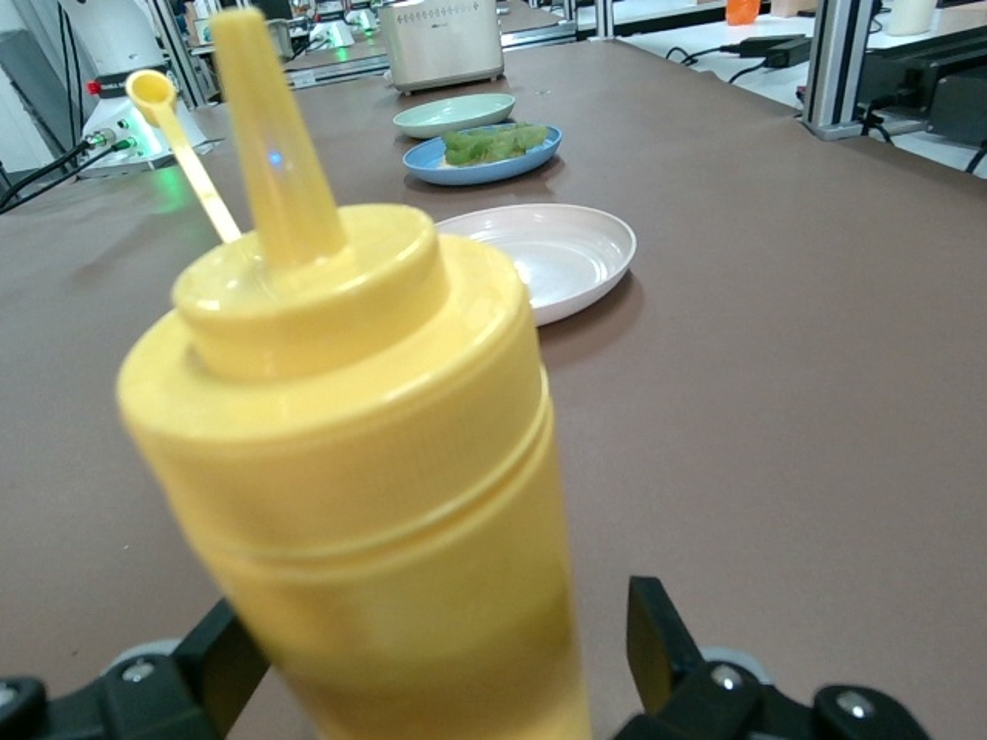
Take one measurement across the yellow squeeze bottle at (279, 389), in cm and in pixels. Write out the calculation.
True size ≈ 5.4 cm
Edge pixels: (121, 408), (538, 360)
Size in pixels = √((538 − 121)² + (408 − 360)²) = 420 px
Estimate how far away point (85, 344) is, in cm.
48.1
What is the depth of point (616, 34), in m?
1.746
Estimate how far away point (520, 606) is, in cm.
9.8
